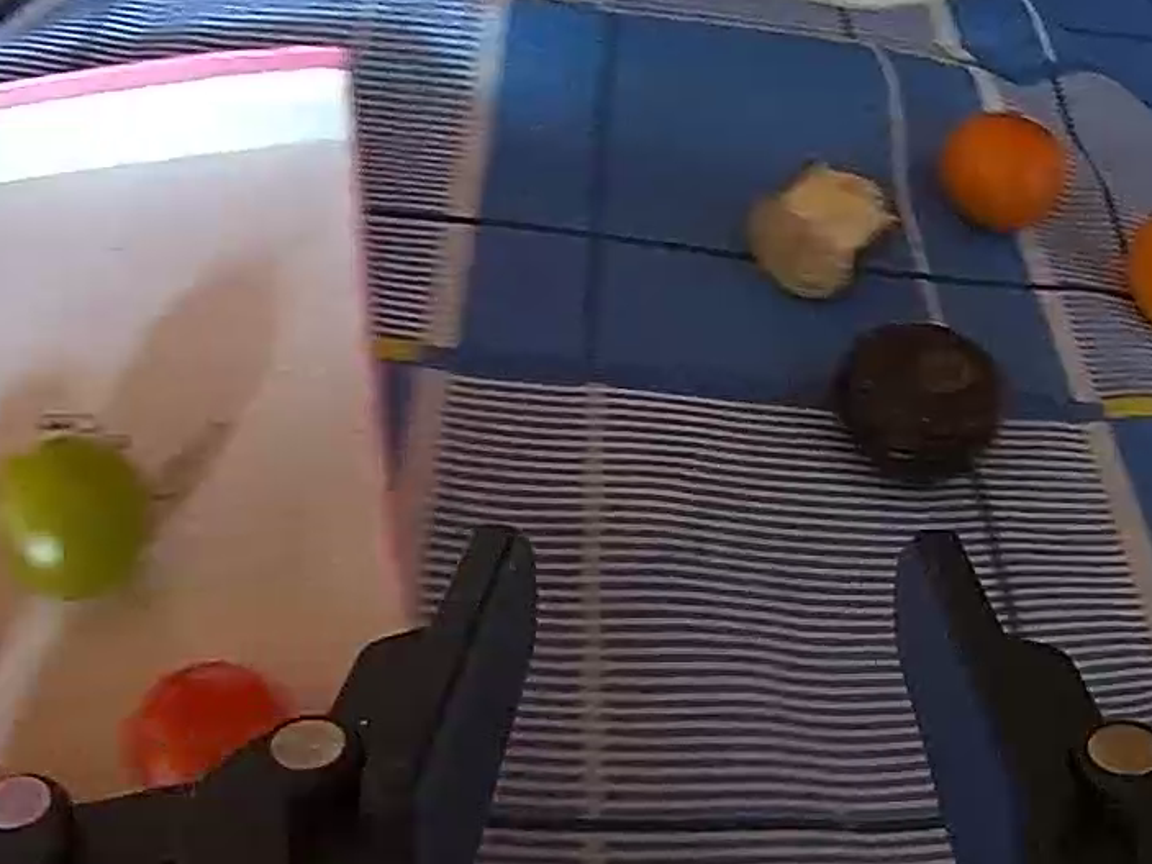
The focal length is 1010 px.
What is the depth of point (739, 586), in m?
0.21
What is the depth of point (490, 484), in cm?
21.4
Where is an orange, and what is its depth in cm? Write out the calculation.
Position in the image: (997, 161)
Opposite edges: (945, 142), (1057, 199)
Span in pixels = √((1057 - 945)² + (199 - 142)²) = 126 px
Actual span ≈ 3.9 cm
Depth = focal length · actual span / span in pixels = 1010 · 3.9 / 126 = 31.3 cm
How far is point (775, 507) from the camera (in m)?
0.23
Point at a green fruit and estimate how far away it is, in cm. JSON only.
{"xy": [68, 502], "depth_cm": 15.6}
